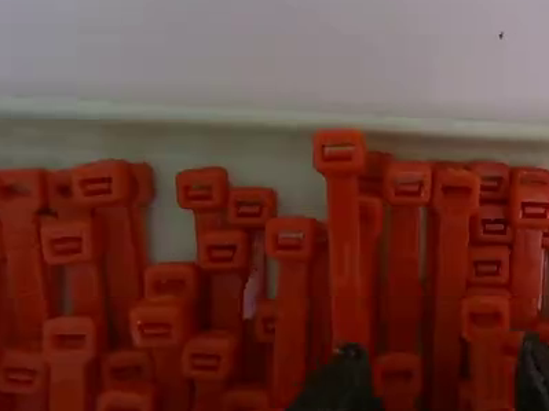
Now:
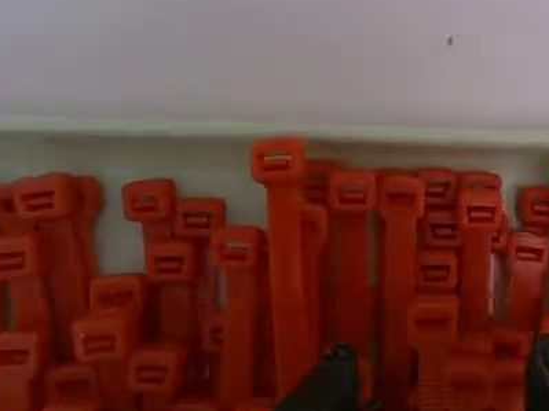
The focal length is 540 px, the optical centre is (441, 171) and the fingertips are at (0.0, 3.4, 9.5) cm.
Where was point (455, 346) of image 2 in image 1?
[507, 342]
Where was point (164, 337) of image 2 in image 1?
[215, 325]
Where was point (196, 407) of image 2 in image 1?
[248, 395]
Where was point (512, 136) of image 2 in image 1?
out of view
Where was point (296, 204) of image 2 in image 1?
[355, 195]
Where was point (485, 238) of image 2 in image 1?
[536, 234]
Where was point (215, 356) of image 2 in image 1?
[267, 345]
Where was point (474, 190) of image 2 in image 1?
[527, 185]
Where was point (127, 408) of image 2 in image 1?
[180, 396]
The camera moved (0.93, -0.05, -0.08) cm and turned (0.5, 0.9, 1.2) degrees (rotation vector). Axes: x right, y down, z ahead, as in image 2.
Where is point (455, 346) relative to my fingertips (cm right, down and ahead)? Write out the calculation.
Match in image 1: (507, 342)
Lens distortion: small
With the camera's turn undone = (507, 342) rotated by (-0.5, -0.9, -1.2) degrees = (502, 346)
Disparity in x = 502 - 455 = 47 px
Pixels from centre = 502 - 441 = 61 px
Depth = (focal length * move right - pixels from centre * move ahead) / disparity = (540 * 0.93 - 61 * (-0.08)) / 47 = (502.2 - (-4.88)) / 47 = 507.08 / 47 = 10.8 cm
Right of the camera = (x - centre x) * depth / focal length = (455 - 441) * 10.8 / 540 = 0.3 cm
Down from the camera = (y - centre y) * depth / focal length = (346 - 171) * 10.8 / 540 = 3.5 cm
Offset = (right, down, depth) - fingertips = (0.3, 3.5, 10.8) - (0.0, 3.4, 9.5) = (0.3, 0.1, 1.3) cm
Would closing now pinch that exact spot? maybe
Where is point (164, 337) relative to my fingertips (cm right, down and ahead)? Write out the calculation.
Match in image 1: (215, 325)
Lens distortion: small
With the camera's turn undone = (215, 325) rotated by (-0.5, -0.9, -1.2) degrees = (208, 336)
Disparity in x = 208 - 164 = 44 px
Pixels from centre = 208 - 441 = -233 px
Depth = (focal length * move right - pixels from centre * move ahead) / disparity = (540 * 0.93 - (-233) * (-0.08)) / 44 = (502.2 - 18.64) / 44 = 483.56 / 44 = 11.0 cm
Right of the camera = (x - centre x) * depth / focal length = (164 - 441) * 11.0 / 540 = -5.6 cm
Down from the camera = (y - centre y) * depth / focal length = (337 - 171) * 11.0 / 540 = 3.4 cm
Offset = (right, down, depth) - fingertips = (-5.6, 3.4, 11.0) - (0.0, 3.4, 9.5) = (-5.6, 0.0, 1.5) cm
Would closing now pinch that exact spot? no
